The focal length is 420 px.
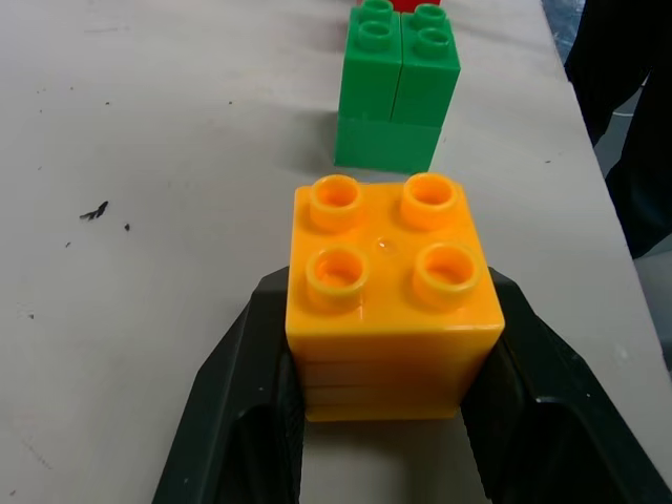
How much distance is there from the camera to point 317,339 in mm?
63

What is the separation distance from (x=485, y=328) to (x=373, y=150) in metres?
0.082

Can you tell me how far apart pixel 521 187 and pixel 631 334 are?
0.057 meters

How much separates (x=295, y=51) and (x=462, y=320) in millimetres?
159

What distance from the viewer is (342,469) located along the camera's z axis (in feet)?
0.254

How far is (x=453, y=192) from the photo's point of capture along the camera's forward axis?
0.076 meters

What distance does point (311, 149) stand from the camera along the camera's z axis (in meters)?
0.143

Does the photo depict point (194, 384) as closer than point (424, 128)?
Yes

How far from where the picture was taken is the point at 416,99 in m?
0.116

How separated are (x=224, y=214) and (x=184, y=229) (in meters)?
0.012

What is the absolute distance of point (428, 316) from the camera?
0.209ft

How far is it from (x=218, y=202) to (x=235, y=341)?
0.063m

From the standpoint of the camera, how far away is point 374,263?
0.231 feet

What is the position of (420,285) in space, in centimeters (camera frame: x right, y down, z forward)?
(1.3, 0.5, 6.4)

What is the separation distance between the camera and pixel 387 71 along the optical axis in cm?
11.1

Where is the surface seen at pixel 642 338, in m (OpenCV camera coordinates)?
(0.078, 0.022, 0.104)

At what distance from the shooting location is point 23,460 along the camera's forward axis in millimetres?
78

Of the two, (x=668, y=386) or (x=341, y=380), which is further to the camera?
(x=668, y=386)

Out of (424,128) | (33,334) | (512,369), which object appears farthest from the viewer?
(424,128)

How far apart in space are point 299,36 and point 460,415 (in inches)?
6.96

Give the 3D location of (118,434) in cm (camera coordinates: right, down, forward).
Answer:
(-4.4, 3.6, 8.2)

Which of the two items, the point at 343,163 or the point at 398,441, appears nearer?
the point at 398,441

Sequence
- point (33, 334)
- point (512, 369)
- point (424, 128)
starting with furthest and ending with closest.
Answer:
point (424, 128)
point (33, 334)
point (512, 369)
